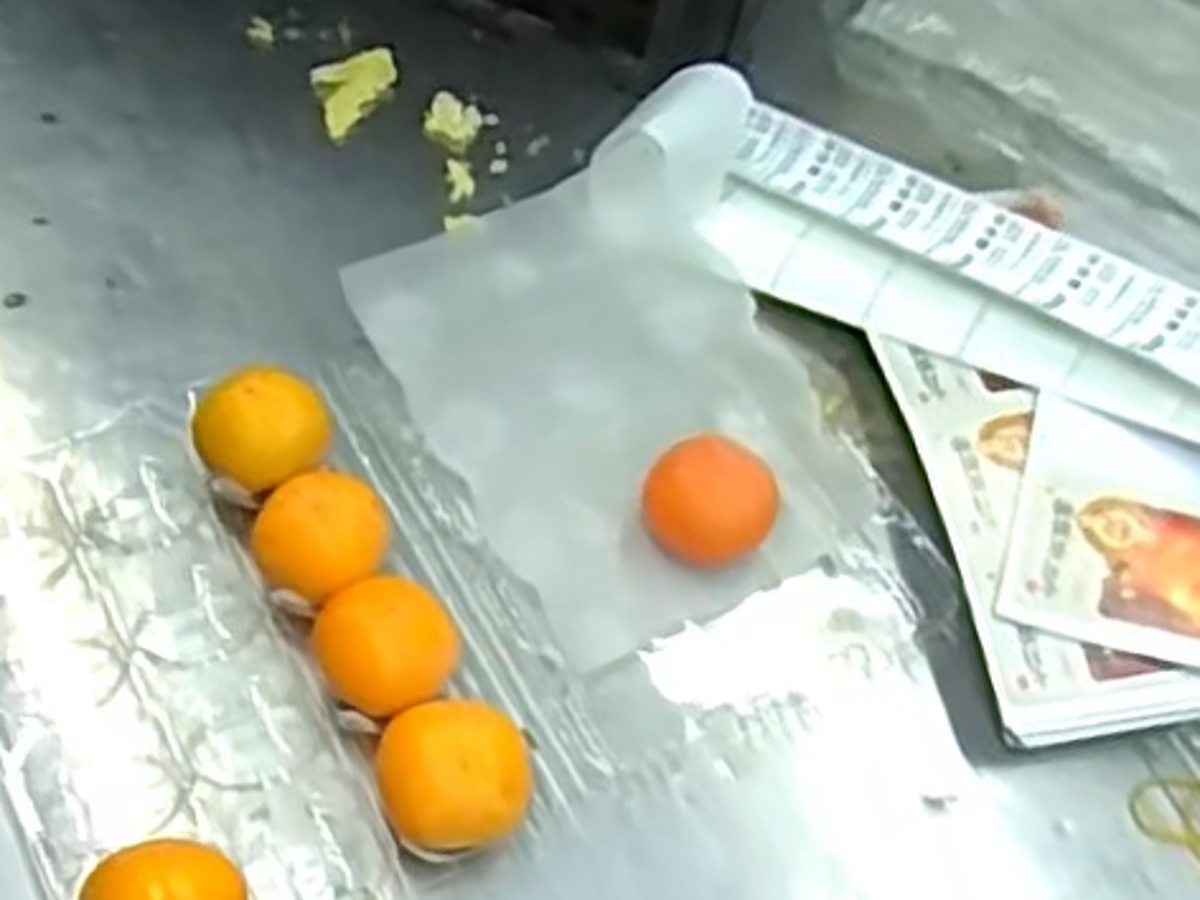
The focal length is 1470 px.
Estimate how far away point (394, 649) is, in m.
0.511
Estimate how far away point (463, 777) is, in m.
0.487
